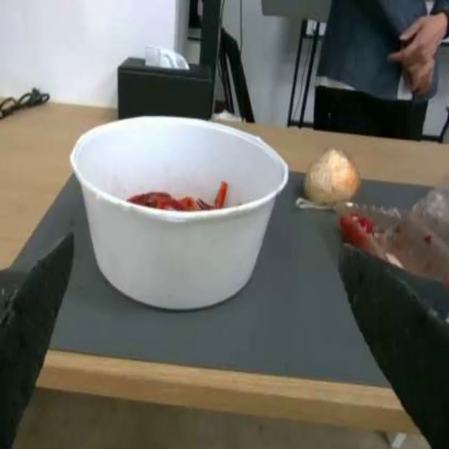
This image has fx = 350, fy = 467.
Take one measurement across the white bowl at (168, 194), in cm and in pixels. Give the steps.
Physical size ~ 22.2 cm
Edge pixels: (129, 296), (197, 120)
Size in the image = sqrt((197 - 129)**2 + (296 - 120)**2) = 189 px
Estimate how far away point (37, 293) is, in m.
0.099
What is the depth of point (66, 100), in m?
0.866
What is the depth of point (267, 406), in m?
0.291
